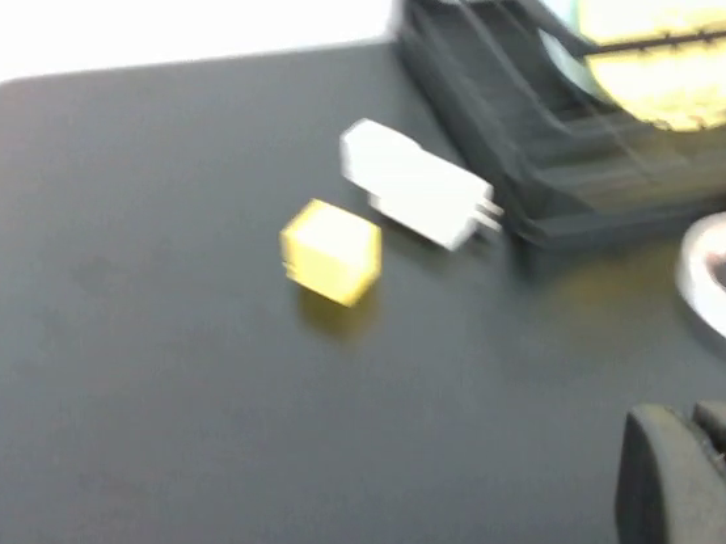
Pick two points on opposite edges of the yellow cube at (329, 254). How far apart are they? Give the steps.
Actual span ≈ 5.0 cm
Endpoints: (313, 289), (349, 212)
Span in pixels = sqrt((349 - 313)^2 + (289 - 212)^2) = 85 px
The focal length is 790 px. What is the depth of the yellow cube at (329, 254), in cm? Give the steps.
Distance = focal length * actual span / span in pixels = 790 * 5.0 / 85 = 46.5 cm
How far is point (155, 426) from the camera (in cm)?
39.2
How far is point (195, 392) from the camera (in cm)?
40.9
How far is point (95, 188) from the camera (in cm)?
53.8
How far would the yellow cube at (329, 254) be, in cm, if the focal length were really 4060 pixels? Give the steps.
Distance = focal length * actual span / span in pixels = 4060 * 5.0 / 85 = 238.8 cm
